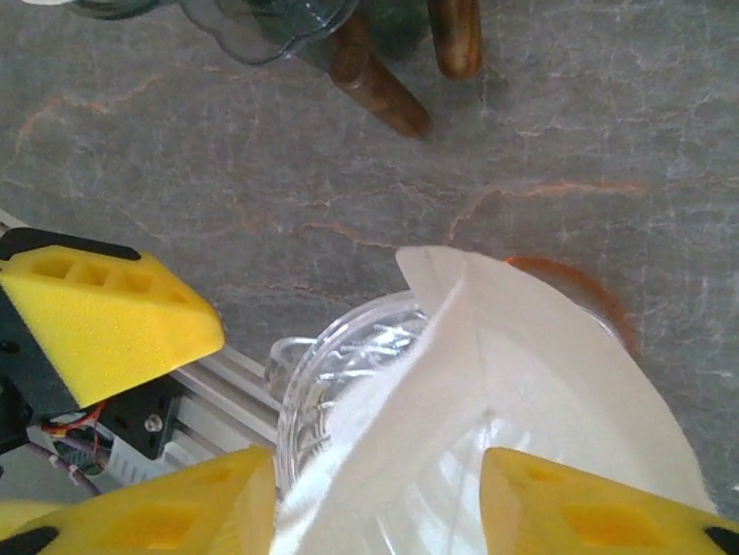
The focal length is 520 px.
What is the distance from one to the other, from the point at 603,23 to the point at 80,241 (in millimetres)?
250

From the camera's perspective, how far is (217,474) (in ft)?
0.260

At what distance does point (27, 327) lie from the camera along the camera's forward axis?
0.156 meters

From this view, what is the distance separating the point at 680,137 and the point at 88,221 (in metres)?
0.420

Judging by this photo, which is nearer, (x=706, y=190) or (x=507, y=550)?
(x=507, y=550)

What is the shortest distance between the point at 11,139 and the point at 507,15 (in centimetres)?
43.1

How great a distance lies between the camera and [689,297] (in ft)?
0.808

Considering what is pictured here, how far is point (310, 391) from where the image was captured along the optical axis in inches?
5.93

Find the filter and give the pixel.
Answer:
[530, 416]

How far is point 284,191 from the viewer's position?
0.339 metres

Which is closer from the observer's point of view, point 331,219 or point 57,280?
point 57,280

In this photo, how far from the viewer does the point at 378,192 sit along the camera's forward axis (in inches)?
12.23

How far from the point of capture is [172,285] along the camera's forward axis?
164 millimetres

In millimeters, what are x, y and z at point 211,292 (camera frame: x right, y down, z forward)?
(-114, 11, 376)

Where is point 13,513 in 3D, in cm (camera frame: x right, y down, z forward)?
(-6.8, 4.5, 9.9)

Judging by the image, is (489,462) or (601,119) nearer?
(489,462)

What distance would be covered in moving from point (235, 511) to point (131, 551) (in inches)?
0.56

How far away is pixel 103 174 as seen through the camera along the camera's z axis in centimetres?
41.0
